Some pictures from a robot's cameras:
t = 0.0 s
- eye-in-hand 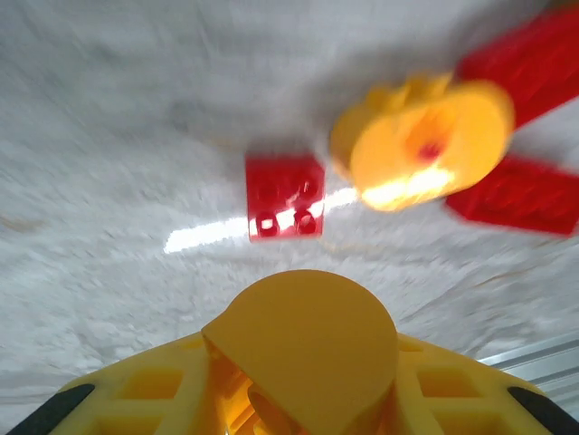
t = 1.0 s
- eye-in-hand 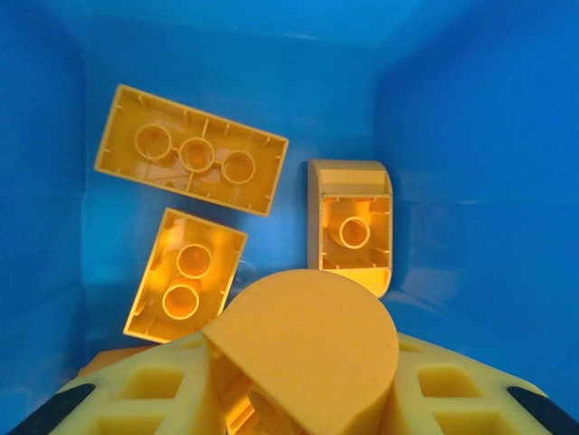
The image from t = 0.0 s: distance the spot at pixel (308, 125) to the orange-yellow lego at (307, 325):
10.0 cm.
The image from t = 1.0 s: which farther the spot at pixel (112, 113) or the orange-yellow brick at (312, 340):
The spot at pixel (112, 113).
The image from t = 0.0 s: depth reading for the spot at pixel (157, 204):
15.6 cm.
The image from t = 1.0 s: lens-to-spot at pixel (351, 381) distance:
6.3 cm.
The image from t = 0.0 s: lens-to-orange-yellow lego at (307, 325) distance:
7.3 cm.
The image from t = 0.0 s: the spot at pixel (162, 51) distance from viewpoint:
13.1 cm.
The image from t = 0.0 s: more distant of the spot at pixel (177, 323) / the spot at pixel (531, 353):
The spot at pixel (531, 353).
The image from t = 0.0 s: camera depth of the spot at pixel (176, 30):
12.9 cm.
